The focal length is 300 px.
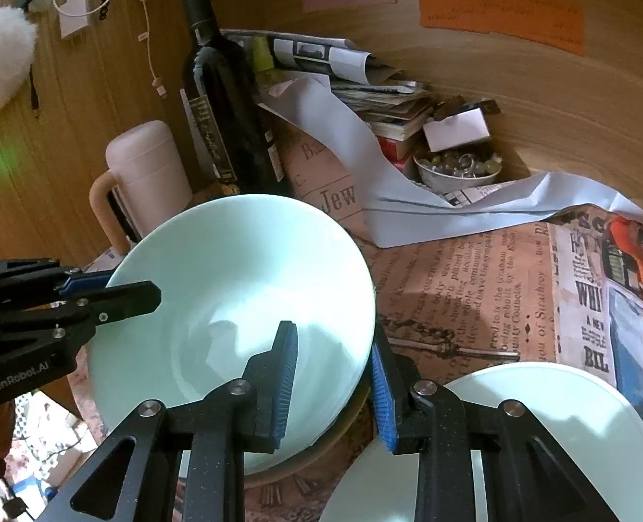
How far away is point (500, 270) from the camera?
0.725 ft

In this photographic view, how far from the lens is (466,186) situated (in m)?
0.27

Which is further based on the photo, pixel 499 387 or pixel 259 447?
pixel 499 387

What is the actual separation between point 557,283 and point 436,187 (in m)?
0.16

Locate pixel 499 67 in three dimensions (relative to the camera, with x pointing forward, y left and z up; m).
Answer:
(0.241, -0.204, 0.223)

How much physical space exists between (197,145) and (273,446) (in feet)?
1.21

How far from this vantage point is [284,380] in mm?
85

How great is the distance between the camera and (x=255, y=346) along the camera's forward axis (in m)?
0.15

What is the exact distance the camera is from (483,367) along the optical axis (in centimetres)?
15.9

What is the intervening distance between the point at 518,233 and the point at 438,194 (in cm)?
9.5

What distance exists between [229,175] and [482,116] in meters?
0.26

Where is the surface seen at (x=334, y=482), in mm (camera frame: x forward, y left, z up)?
(120, -6, -113)

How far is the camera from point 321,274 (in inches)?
5.92

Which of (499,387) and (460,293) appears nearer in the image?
(499,387)

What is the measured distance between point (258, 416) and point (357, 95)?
0.28 m

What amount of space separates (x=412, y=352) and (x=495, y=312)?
7.4 cm

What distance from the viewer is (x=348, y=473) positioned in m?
0.10

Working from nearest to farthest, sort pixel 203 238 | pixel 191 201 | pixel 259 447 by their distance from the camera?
pixel 259 447, pixel 203 238, pixel 191 201

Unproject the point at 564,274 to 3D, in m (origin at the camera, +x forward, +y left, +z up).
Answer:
(0.201, -0.219, -0.012)

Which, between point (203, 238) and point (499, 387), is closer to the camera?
point (499, 387)

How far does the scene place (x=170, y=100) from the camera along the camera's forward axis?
0.958ft

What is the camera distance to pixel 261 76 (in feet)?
0.85

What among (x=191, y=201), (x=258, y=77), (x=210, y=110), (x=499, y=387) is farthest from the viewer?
(x=191, y=201)
